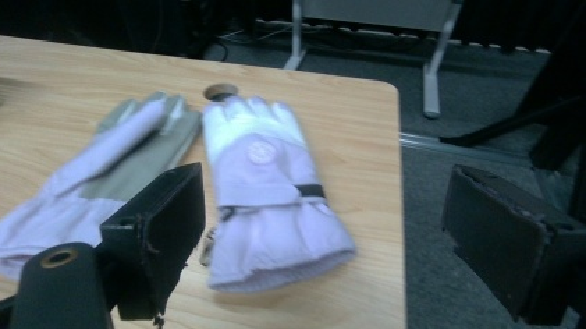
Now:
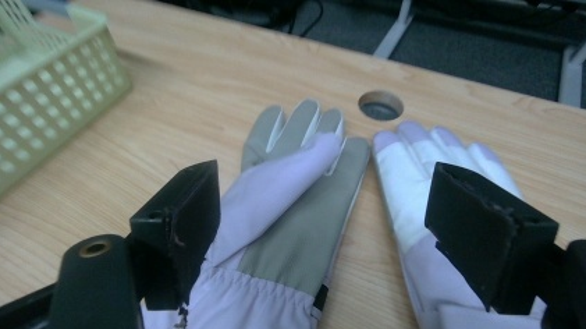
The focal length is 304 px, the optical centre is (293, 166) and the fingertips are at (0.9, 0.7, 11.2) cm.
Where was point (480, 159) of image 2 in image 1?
[276, 109]
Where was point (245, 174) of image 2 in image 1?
[92, 139]
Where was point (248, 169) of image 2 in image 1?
[95, 136]
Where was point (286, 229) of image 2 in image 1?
[123, 168]
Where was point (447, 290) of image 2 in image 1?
[230, 177]
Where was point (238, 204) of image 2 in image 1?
[83, 155]
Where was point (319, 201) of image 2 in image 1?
[152, 149]
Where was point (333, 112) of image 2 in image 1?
[175, 97]
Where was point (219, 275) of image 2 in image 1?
[59, 202]
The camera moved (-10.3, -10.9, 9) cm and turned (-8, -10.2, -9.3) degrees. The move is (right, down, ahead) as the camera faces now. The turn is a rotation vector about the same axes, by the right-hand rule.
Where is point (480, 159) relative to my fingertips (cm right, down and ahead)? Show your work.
In image 1: (276, 109)
Lens distortion: small
Corrected for the turn = (276, 109) rotated by (8, 10.2, 9.3) degrees = (344, 65)
Disparity in x = 344 - 480 = -136 px
Pixels from centre = 344 - 293 = 51 px
Depth = (focal length · move right - pixels from centre · move ahead) / disparity = (304 · (-10.3) - 51 · 9) / (-136) = (-3131.2 - 459) / (-136) = -3590.2 / (-136) = 26.4 cm
Right of the camera ≈ 16.5 cm
Down from the camera ≈ -0.6 cm
From the fingertips = (right, down, depth) - fingertips = (16.5, -0.6, 26.4) - (0.9, 0.7, 11.2) = (15.6, -1.3, 15.2) cm
If I closed now, would that point be between the fingertips? no
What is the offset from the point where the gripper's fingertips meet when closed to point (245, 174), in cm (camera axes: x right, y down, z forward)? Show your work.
In image 1: (92, 139)
Lens distortion: small
Corrected for the turn = (92, 139) rotated by (8, 10.2, 9.3) degrees = (167, 74)
Disparity in y = 74 - 174 = -100 px
Pixels from centre = 74 - 166 = -92 px
Depth = (focal length · move down - pixels from centre · move ahead) / disparity = (304 · (-10.9) - (-92) · 9) / (-100) = (-3313.6 - (-828)) / (-100) = -2485.6 / (-100) = 24.9 cm
Right of the camera = (x - centre x) · depth / focal length = (245 - 293) · 24.9 / 304 = -3.9 cm
Down from the camera = (y - centre y) · depth / focal length = (174 - 166) · 24.9 / 304 = 0.7 cm
From the fingertips = (right, down, depth) - fingertips = (-3.9, 0.7, 24.9) - (0.9, 0.7, 11.2) = (-4.8, 0.0, 13.7) cm
If I closed now, would that point be between the fingertips? no
